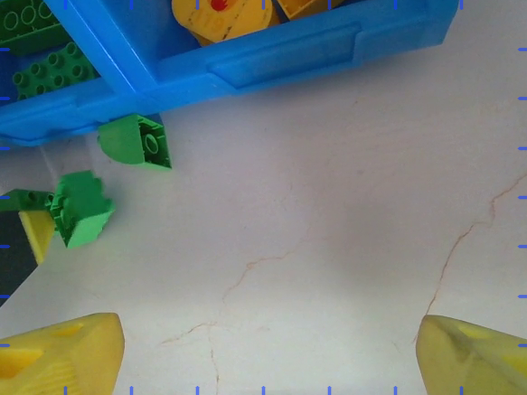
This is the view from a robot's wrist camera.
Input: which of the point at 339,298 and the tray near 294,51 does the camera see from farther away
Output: I think the point at 339,298.
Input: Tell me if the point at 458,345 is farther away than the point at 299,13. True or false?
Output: False
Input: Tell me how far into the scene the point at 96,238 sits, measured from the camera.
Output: 237 mm, roughly.
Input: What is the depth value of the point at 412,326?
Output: 193 mm.
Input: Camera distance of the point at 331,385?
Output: 203 mm.
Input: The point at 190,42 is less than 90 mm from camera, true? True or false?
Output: False
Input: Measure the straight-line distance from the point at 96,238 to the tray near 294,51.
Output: roughly 173 mm
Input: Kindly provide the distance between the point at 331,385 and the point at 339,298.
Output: Close to 51 mm.
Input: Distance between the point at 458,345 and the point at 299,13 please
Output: About 179 mm.
